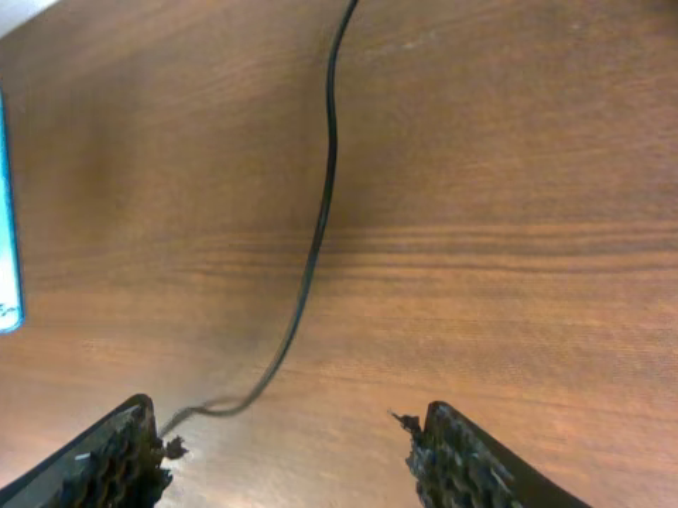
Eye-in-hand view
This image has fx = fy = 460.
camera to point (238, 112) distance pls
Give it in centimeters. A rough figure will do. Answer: 41 cm
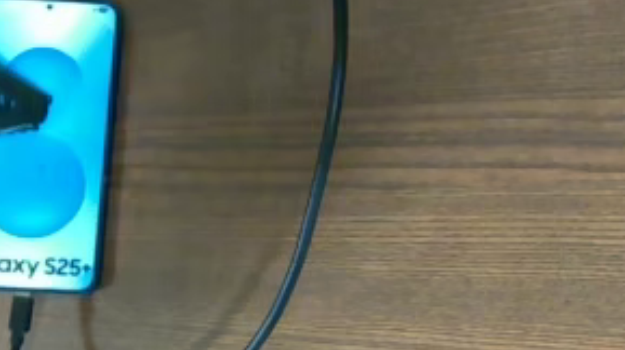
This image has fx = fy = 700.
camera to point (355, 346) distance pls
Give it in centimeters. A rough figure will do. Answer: 30 cm
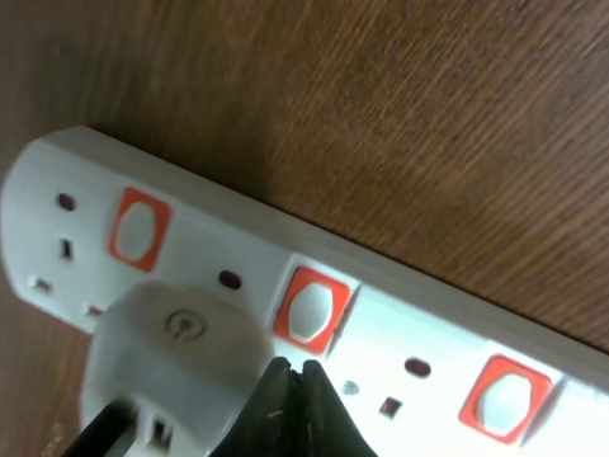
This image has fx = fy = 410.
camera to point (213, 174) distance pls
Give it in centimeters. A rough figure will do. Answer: 13 cm
